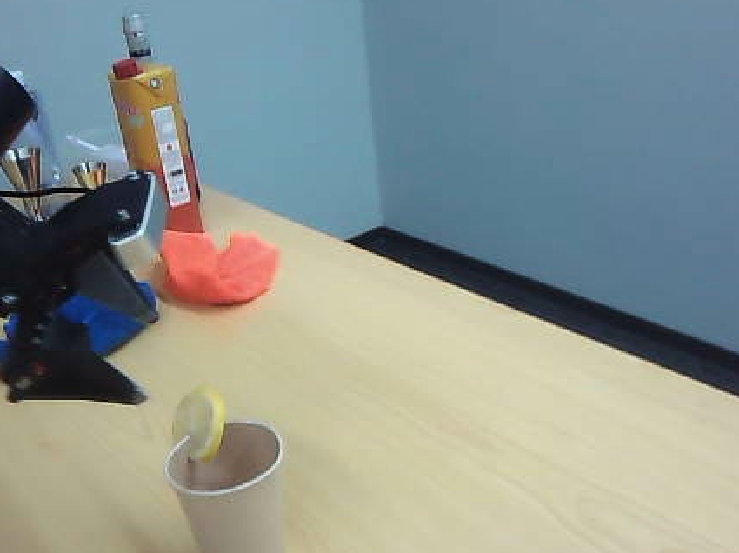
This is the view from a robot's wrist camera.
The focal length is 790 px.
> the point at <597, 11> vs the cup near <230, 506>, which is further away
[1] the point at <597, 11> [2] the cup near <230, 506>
[1] the point at <597, 11>
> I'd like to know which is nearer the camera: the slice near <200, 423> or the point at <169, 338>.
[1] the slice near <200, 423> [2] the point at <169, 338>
[1] the slice near <200, 423>
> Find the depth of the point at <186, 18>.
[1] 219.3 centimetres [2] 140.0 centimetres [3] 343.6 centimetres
[1] 219.3 centimetres
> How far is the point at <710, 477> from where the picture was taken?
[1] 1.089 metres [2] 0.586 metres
[2] 0.586 metres
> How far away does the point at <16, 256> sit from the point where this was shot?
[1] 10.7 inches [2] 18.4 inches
[2] 18.4 inches
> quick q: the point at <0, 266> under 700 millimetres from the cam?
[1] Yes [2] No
[1] Yes
